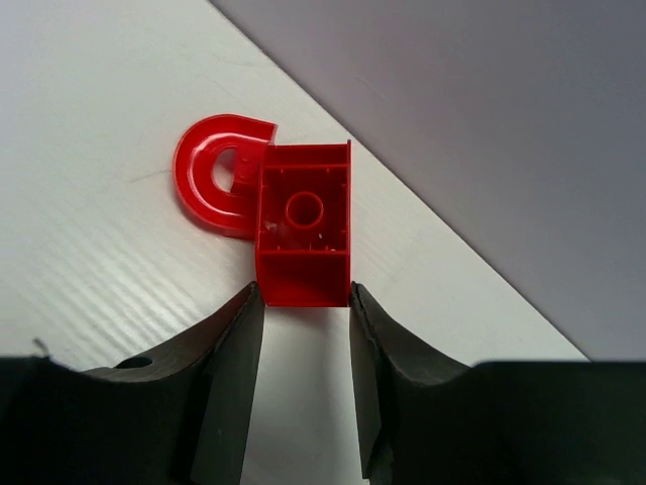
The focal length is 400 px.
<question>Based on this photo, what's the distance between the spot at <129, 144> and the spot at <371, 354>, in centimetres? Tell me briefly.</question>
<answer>I'd say 13.6 centimeters.</answer>
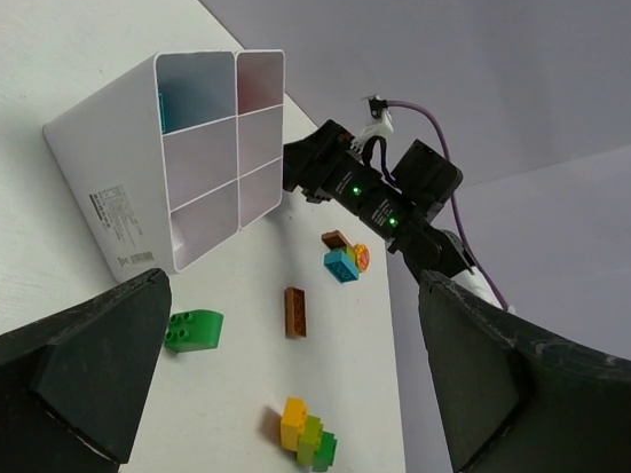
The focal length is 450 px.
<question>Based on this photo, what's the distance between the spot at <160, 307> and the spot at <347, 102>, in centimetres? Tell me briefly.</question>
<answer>I'd say 67.5 centimeters.</answer>
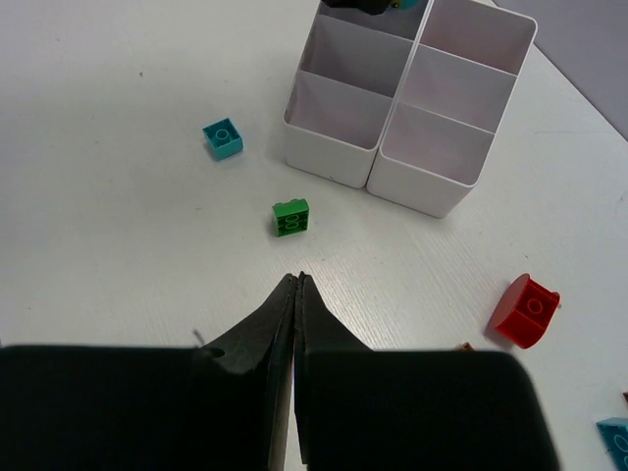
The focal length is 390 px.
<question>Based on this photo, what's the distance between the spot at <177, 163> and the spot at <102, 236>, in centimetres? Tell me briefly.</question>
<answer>I'd say 10.7 centimeters.</answer>
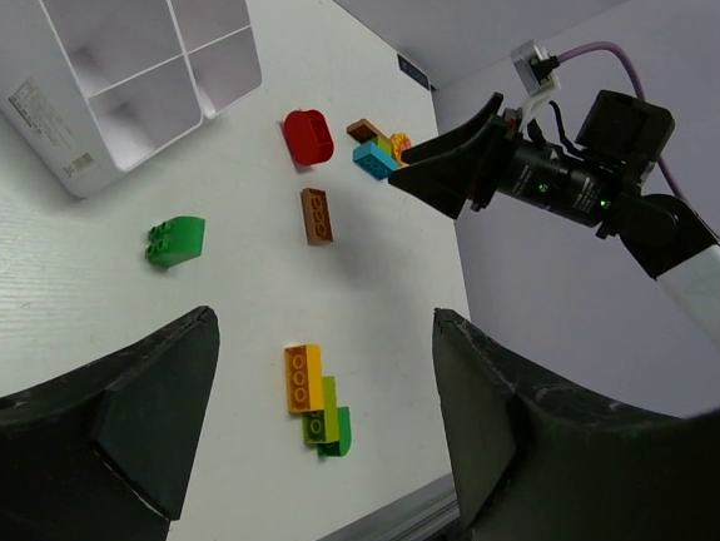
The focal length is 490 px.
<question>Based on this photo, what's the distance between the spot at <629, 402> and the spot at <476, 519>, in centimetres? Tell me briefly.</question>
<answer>I'd say 78.7 centimeters.</answer>
